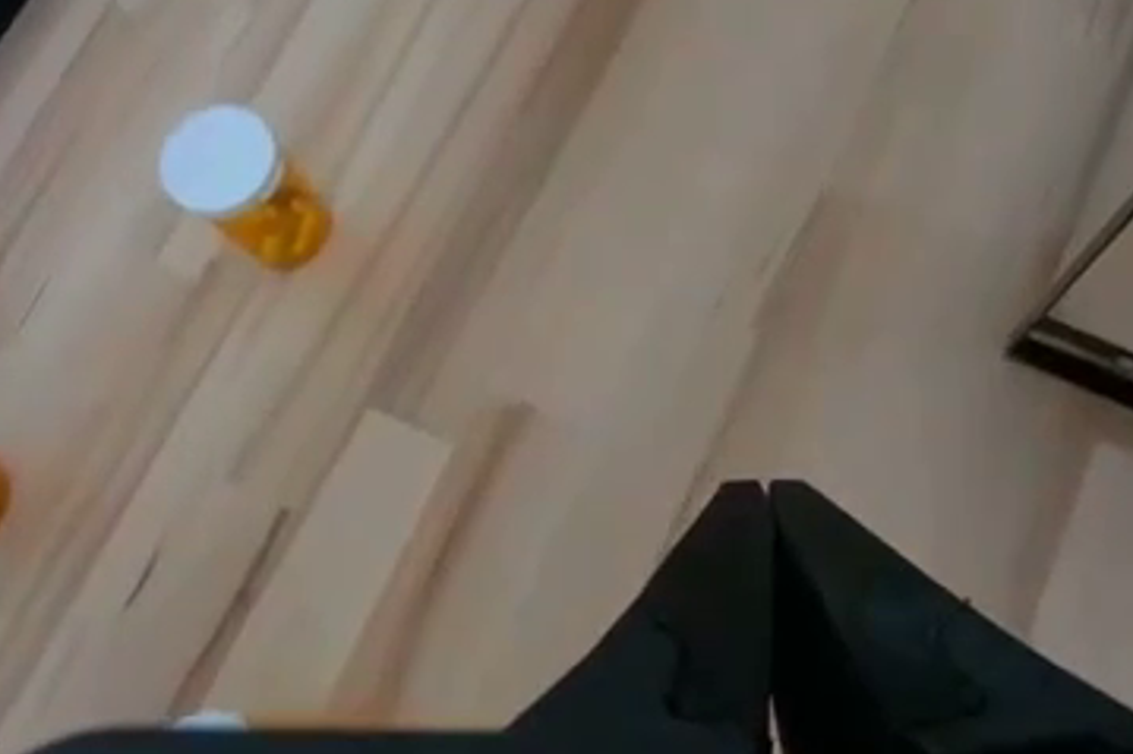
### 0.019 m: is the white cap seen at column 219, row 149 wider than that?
yep

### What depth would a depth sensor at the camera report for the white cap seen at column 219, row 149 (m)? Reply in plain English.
From where the picture was taken, the white cap seen at column 219, row 149 is about 0.385 m away.

